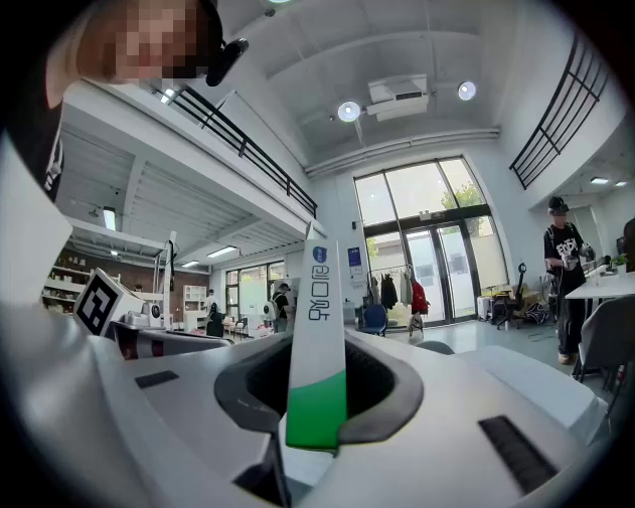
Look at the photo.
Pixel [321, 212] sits 421 centimetres from the camera.
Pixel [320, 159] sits 437 centimetres from the camera.
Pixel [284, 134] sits 320 centimetres from the camera.
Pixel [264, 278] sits 476 centimetres from the camera.
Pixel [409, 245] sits 336 centimetres from the camera.
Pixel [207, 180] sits 140 centimetres from the camera.
